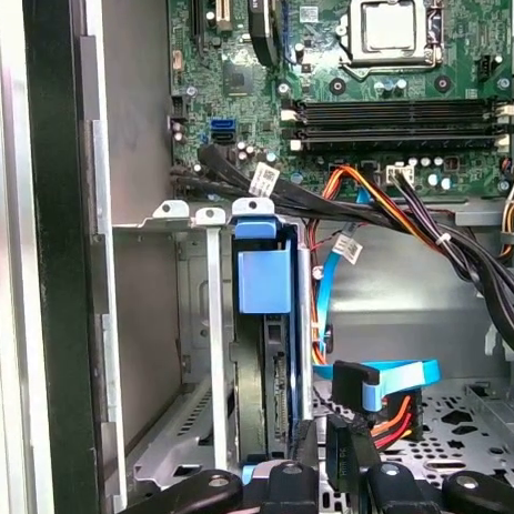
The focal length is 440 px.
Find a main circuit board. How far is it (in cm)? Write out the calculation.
Pixel: (233, 100)
Edge pixels: (173, 97), (511, 97)
Span in the image = 511 − 173 = 338 px
Actual span ≈ 23.9 cm
Distance from the camera = focal length × actual span ÷ span in the image = 440 × 23.9 ÷ 338 = 31.1 cm
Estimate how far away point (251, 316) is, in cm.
18.9
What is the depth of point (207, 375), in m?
0.341
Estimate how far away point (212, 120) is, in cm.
31.0
